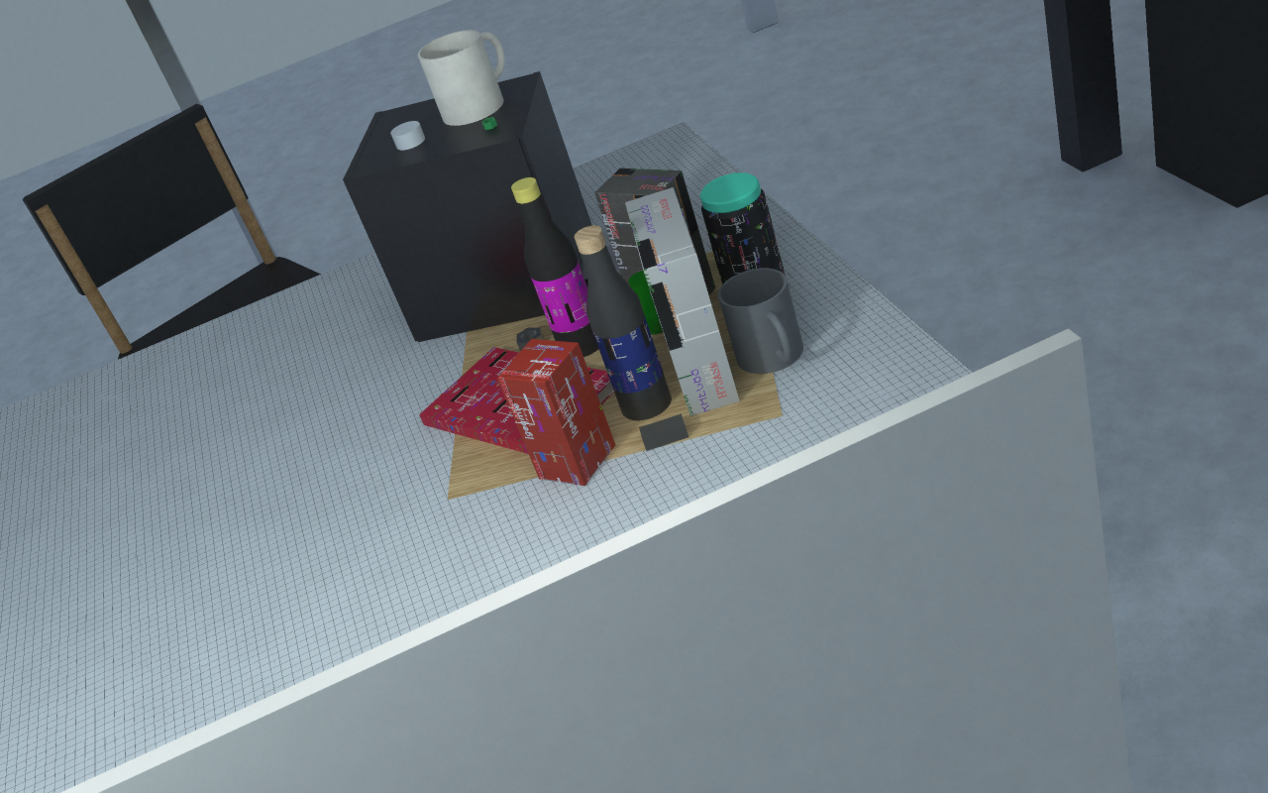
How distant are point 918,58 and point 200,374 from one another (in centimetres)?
282.7

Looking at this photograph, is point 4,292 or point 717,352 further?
point 4,292

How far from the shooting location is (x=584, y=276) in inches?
70.14

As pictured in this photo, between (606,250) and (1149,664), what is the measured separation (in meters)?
1.225

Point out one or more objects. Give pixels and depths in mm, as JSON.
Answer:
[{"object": "bottle", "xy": [621, 332], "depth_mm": 1478}, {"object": "mug", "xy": [761, 325], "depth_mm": 1513}]

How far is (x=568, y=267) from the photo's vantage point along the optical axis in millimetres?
1623

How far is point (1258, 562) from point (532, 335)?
1301mm

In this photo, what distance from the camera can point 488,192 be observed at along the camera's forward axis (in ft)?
5.554

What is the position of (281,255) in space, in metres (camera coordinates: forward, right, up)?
(4.280, -1.104, 0.443)

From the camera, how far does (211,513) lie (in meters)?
1.641

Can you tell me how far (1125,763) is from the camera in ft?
5.041

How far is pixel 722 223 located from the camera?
1.599 metres

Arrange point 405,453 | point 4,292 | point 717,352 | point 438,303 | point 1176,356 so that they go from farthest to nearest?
1. point 4,292
2. point 1176,356
3. point 438,303
4. point 405,453
5. point 717,352

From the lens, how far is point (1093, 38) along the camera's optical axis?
3.173 meters

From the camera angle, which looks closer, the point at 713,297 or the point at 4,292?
the point at 713,297

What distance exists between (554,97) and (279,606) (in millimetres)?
3472

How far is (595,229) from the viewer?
1.442 metres

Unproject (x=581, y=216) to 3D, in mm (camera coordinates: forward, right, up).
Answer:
(1881, -73, 248)
